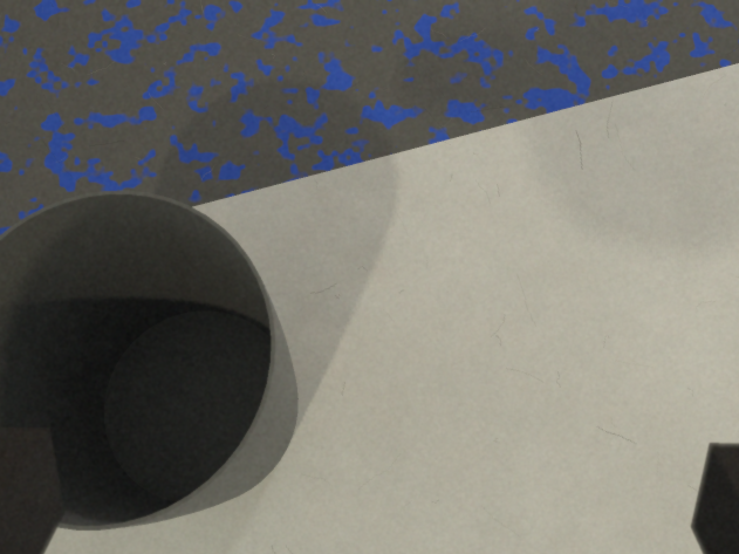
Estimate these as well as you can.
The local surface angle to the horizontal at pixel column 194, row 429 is 0°.
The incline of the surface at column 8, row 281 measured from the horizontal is 88°.
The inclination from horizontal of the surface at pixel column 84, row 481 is 86°.
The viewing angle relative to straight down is 16°.
